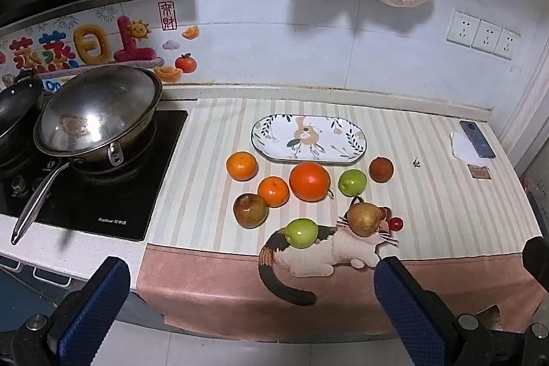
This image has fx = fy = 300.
Q1. Pretend the robot grabs the brown pear and brings it to the phone. Does the gripper carry it left or right in the frame?
A1. right

Q2. For the brownish apple to end up at the phone, does it shift right or left?
A2. right

Q3. Can you tell me if the dark red fruit near <381, 170> is right or left of the phone in this shot?
A3. left

Q4. Must the steel wok go left or right to be in the horizontal centre of the picture?
A4. right

Q5. Is the brownish apple too wide for fingers limited to a 8.4 cm opening?
A5. no

Q6. Keeping the steel wok where it is, which way must the striped counter cloth near <433, 182> be moved to reach it, right or left?
A6. left

Q7. Is the phone to the right of the empty oval patterned plate near <308, 144> or to the left of it, in the image?
A7. right

